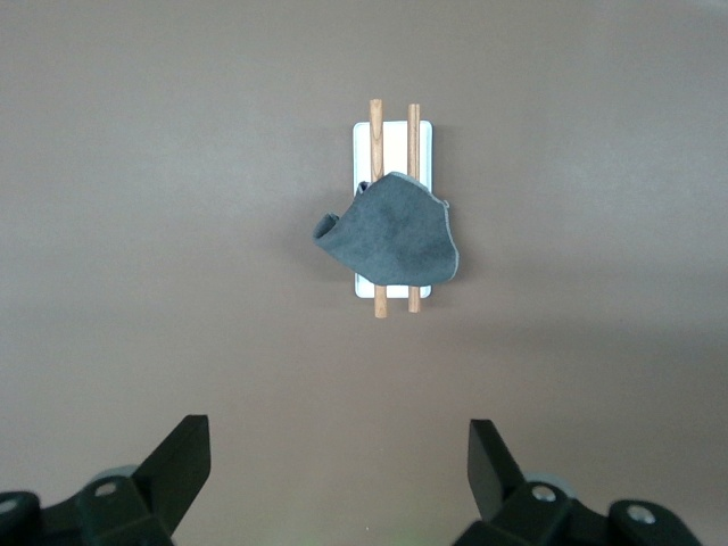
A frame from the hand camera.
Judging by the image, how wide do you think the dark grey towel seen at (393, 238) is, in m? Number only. 0.149
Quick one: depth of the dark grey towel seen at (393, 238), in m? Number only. 0.490
